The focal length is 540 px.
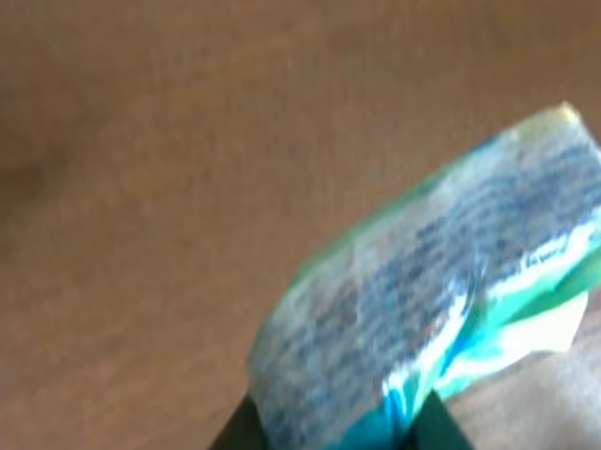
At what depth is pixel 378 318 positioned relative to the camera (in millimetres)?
68

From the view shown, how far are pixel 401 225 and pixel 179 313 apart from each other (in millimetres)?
158

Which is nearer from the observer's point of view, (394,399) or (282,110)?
(394,399)

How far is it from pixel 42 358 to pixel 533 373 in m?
0.205

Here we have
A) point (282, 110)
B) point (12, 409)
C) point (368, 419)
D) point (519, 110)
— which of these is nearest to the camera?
point (368, 419)

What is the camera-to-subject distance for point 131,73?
0.218 meters

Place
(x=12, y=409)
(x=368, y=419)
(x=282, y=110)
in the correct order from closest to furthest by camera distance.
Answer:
(x=368, y=419), (x=12, y=409), (x=282, y=110)

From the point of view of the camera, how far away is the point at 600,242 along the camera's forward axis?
0.069m

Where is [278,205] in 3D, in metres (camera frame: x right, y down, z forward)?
(-0.008, -0.008, 0.226)

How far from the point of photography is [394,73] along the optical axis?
242 mm

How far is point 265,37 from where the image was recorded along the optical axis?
23.1cm

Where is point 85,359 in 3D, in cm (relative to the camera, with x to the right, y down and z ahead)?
(-7.8, 4.9, 20.6)

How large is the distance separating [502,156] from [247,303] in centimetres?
16.0

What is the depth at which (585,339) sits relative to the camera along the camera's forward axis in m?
0.251

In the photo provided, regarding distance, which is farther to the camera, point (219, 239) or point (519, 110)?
point (519, 110)

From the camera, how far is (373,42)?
9.50 inches

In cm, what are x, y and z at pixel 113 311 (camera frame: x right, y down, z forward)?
(-6.9, 3.2, 20.9)

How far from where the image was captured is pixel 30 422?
20.0cm

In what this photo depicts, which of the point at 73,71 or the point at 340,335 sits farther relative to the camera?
the point at 73,71

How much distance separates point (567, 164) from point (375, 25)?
0.623 ft

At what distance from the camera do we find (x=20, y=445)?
19.9 cm

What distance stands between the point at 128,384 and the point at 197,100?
0.372ft

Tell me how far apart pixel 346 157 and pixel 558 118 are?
16.1cm
